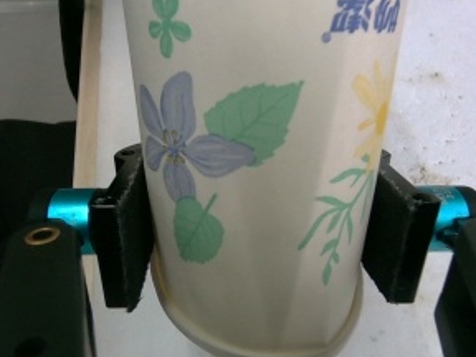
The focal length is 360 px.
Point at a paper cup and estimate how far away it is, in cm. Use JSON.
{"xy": [265, 63], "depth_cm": 6.1}
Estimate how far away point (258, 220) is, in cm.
7.4
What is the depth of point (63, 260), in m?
0.065
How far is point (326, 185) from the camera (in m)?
0.071
